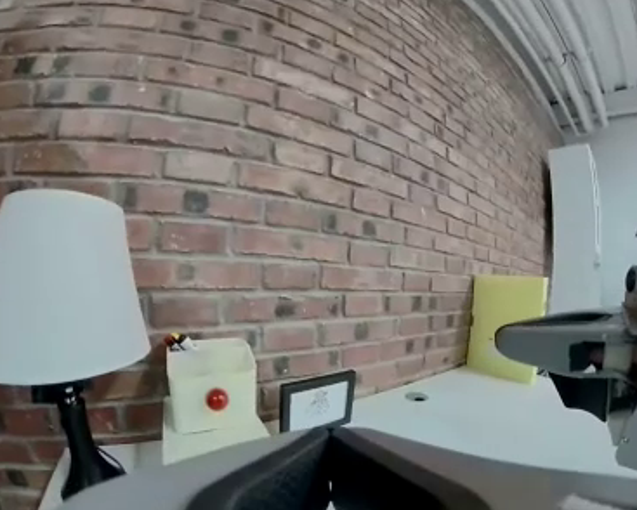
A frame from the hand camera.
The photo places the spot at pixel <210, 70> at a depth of 43 cm.
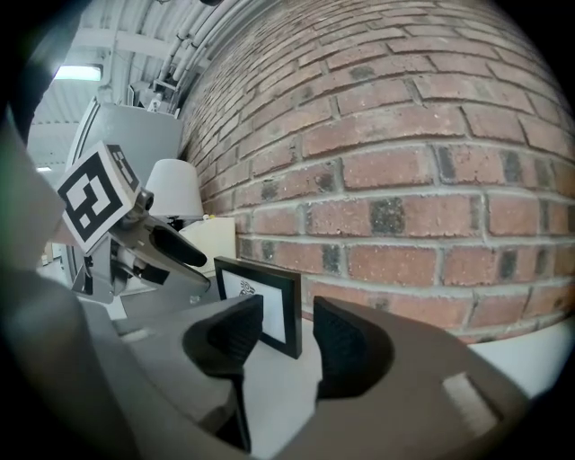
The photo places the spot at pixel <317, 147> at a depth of 18 cm.
